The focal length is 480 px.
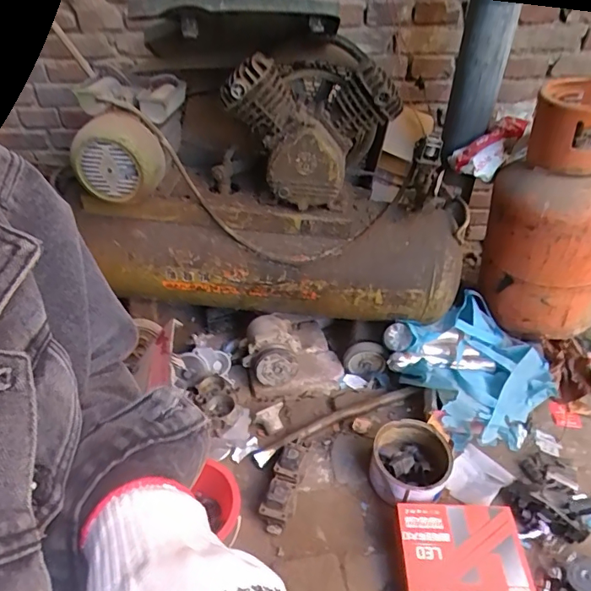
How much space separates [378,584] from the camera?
837 mm

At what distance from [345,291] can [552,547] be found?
616 mm

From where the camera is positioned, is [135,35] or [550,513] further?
[135,35]

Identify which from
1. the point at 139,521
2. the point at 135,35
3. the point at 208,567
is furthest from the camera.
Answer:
the point at 135,35

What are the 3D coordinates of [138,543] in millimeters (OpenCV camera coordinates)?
(-69, 109, 213)

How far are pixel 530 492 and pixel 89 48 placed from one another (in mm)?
1412

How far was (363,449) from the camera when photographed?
103.9cm

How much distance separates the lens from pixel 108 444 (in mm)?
275

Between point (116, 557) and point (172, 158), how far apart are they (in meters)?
0.848

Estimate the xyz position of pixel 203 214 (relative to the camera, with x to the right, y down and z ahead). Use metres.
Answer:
(-0.192, -0.169, 1.005)

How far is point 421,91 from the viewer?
1.129 metres

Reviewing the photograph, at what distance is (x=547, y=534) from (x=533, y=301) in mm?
527

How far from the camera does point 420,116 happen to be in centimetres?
121.2

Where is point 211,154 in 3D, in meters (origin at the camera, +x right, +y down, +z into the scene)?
(-0.193, -0.326, 1.115)

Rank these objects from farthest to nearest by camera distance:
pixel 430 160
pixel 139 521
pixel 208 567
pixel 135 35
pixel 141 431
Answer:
1. pixel 135 35
2. pixel 430 160
3. pixel 141 431
4. pixel 139 521
5. pixel 208 567

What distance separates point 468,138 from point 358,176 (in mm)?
318

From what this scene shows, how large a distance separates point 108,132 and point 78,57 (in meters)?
0.370

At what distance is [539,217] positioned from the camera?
1.055 m

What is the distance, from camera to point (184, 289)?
1091 millimetres

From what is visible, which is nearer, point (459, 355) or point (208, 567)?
point (208, 567)

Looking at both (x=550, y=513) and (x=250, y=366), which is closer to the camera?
(x=550, y=513)

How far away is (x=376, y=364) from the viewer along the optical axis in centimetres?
119.7

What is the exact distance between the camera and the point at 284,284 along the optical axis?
3.451 ft
